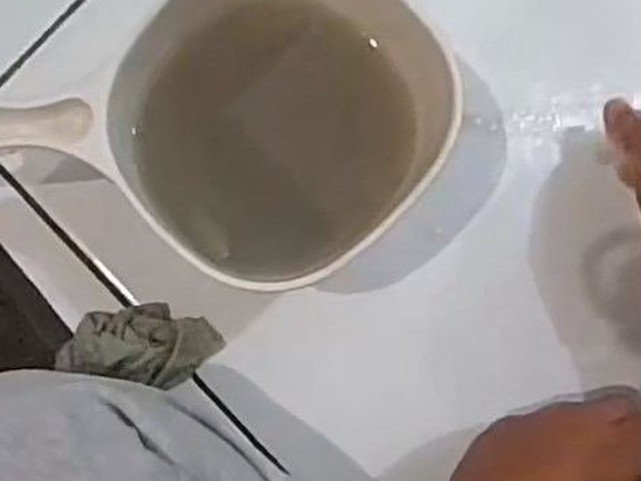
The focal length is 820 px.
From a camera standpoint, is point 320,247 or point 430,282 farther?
point 430,282

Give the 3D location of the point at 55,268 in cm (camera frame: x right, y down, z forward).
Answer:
(-16.0, 1.6, 47.1)

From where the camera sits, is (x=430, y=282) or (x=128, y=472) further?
(x=430, y=282)

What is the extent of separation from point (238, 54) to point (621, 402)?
9.65 inches

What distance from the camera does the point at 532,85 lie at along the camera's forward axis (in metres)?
0.506

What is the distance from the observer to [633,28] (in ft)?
1.680

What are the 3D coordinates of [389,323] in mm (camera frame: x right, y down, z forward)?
(35, 49, 487)

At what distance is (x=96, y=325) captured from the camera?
451 millimetres

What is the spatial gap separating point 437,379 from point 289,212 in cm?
14.0

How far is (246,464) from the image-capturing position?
365 mm

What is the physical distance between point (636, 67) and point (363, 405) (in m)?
0.234

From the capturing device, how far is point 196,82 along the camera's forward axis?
0.391m

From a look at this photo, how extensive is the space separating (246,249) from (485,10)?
0.678ft

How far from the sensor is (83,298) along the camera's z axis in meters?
0.469

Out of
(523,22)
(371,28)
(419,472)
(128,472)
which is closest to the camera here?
(128,472)

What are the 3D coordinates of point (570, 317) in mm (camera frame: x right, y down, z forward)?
(131, 45, 488)

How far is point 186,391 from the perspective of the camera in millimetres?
457

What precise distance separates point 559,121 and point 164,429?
0.941 feet

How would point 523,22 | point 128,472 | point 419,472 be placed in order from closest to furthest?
point 128,472
point 419,472
point 523,22

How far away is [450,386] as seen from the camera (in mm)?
480

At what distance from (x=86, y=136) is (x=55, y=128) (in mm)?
17

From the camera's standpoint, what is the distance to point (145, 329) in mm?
444

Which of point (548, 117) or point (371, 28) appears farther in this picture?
point (548, 117)
